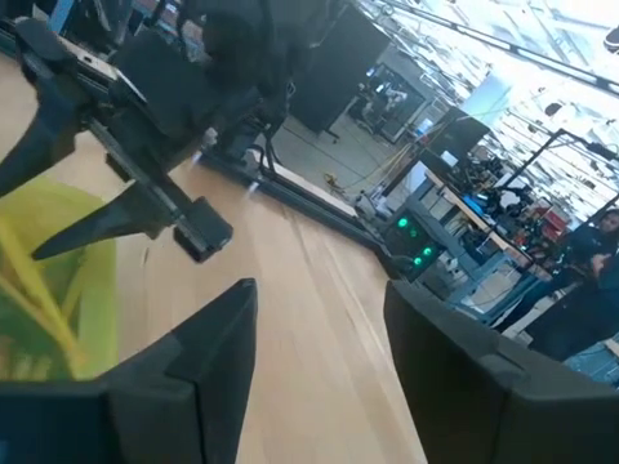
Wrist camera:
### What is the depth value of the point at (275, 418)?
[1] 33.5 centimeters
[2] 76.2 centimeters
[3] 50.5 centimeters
[1]

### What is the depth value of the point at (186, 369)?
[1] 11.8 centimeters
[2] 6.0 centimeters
[2]

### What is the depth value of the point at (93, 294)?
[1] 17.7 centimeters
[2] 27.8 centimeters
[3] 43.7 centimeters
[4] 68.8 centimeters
[2]

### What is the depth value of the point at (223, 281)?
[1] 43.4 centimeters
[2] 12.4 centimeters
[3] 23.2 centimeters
[1]

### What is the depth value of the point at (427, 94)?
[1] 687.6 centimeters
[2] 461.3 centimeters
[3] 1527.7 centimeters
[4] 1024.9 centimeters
[2]

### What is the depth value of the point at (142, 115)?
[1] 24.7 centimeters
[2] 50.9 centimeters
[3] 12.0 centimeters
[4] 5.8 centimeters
[1]

